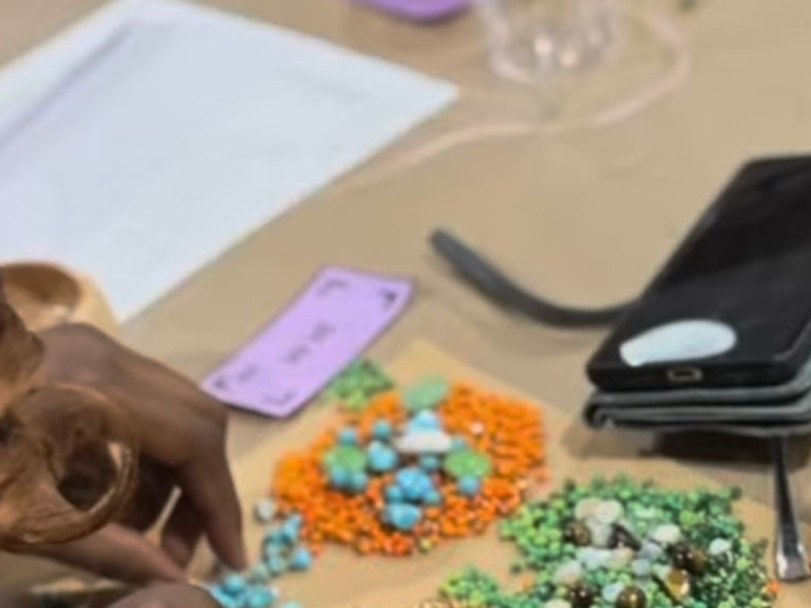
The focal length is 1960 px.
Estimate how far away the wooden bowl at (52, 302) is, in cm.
114.8
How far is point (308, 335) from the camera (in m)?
1.189
